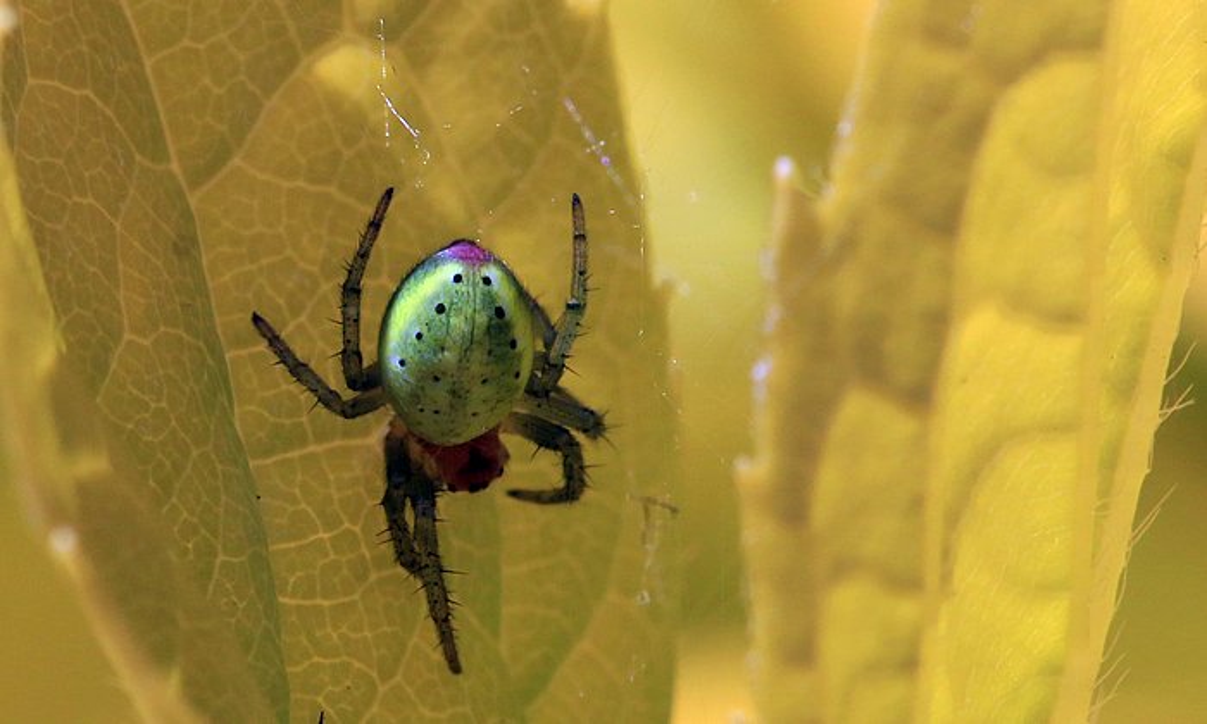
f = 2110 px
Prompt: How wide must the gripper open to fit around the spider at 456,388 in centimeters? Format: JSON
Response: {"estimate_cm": 0.8}

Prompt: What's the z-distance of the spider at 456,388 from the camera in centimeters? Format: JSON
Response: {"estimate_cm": 6.0}

